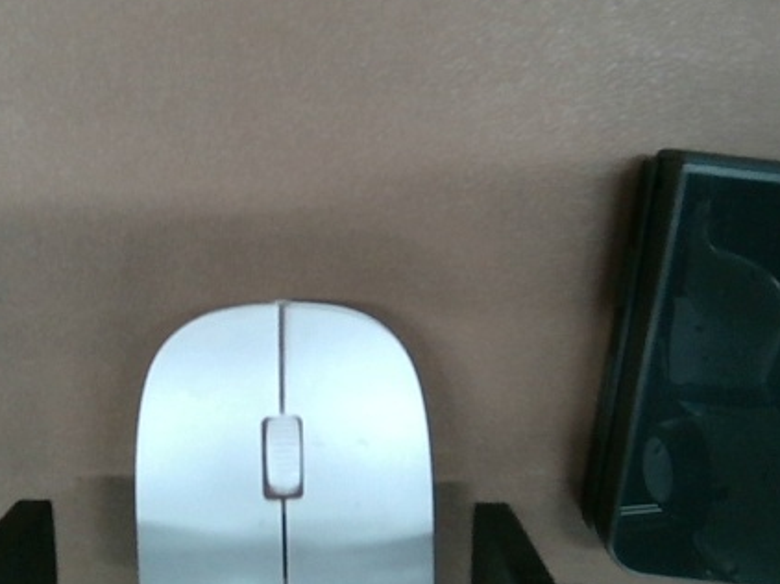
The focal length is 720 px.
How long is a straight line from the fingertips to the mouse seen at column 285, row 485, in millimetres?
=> Roughly 43 millimetres.
